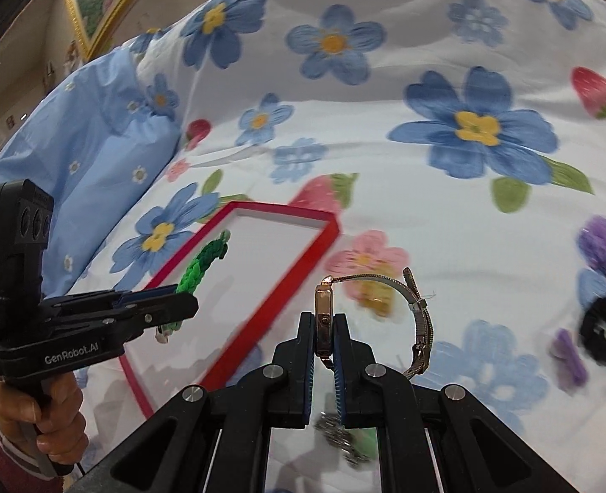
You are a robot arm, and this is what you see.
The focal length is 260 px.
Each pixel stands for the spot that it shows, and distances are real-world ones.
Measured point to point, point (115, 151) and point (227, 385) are 74.1 cm apart.
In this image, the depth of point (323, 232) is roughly 26.4 cm.
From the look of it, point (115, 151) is 58.7 cm from the camera.
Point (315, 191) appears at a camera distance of 36.3 cm.
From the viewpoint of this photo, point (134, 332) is 11.7 cm away.
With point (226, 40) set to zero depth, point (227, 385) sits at -21.8 cm.
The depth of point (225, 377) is 20.0 cm.
